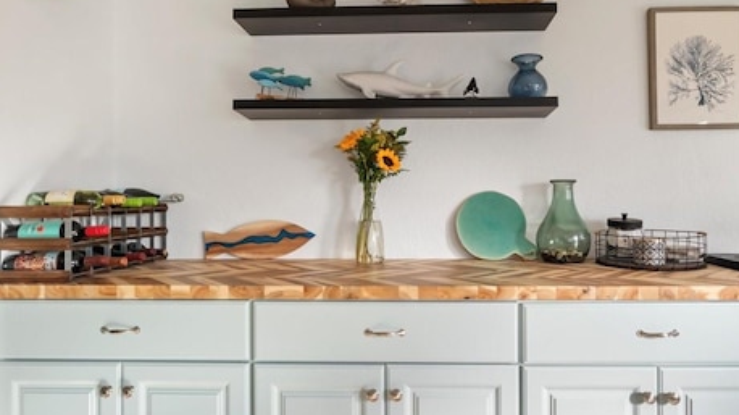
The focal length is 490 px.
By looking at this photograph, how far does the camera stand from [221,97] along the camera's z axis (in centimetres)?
215

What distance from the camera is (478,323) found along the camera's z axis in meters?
1.45

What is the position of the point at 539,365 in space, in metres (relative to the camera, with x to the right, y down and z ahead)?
(0.51, 0.47, 1.43)

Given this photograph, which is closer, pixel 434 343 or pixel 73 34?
pixel 434 343

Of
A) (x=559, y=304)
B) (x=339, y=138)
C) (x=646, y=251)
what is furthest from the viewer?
(x=339, y=138)

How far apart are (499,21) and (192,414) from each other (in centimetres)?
174

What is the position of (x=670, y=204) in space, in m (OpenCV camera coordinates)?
(1.25, -0.01, 1.94)

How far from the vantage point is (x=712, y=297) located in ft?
4.46

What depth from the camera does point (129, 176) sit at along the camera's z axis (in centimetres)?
220

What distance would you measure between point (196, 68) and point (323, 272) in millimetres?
1068

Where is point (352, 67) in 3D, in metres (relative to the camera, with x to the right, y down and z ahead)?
(-0.07, -0.59, 2.09)

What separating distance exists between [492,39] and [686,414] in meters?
1.51

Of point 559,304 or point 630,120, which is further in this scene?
point 630,120

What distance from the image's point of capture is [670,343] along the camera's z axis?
138 cm

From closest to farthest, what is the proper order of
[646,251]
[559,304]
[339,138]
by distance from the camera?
[559,304], [646,251], [339,138]

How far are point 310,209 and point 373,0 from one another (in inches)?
36.0

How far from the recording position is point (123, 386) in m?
1.57

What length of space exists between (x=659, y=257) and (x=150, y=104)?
2.11 metres

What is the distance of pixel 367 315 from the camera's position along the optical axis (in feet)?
4.89

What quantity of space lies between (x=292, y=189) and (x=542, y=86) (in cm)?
111

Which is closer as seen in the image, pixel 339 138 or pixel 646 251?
pixel 646 251

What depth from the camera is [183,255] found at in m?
2.19

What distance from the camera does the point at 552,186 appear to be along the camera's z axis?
6.48 feet
